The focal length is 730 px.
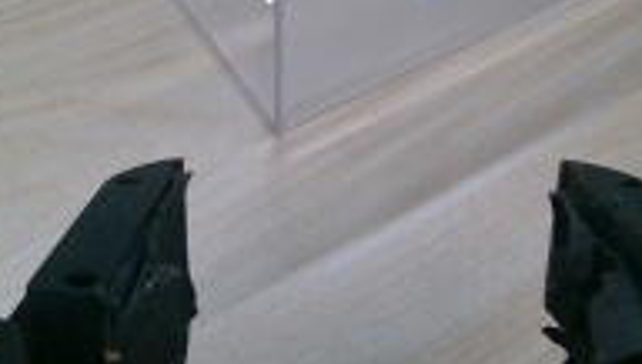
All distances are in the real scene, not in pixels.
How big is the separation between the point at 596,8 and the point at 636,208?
0.436ft

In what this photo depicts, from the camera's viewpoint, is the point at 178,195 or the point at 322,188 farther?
the point at 322,188

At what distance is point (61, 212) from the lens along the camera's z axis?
161mm

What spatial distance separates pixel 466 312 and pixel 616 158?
57mm

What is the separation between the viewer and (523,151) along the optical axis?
0.176 metres

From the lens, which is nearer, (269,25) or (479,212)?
(479,212)

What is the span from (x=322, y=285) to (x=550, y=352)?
0.049m

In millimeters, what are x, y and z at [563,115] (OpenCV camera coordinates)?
(61, -17, 182)

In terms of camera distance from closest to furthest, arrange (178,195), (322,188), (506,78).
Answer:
1. (178,195)
2. (322,188)
3. (506,78)

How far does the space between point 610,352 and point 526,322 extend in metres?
0.072

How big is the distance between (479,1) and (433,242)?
0.060 metres

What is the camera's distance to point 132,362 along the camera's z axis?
0.248 ft

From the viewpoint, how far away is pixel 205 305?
0.151m

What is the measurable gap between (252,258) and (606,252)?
0.085m

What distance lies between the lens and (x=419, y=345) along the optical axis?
5.84 inches

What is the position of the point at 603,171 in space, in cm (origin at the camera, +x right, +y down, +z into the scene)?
(3.8, -0.1, 9.9)

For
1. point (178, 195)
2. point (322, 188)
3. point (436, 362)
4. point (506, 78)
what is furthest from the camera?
point (506, 78)

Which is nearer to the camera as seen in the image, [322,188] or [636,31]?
[322,188]

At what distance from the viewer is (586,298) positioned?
93 millimetres

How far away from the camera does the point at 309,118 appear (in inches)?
6.97

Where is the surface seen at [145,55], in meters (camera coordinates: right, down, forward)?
(-0.045, -0.033, 0.188)

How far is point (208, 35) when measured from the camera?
0.191 metres

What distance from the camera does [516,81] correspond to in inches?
7.39
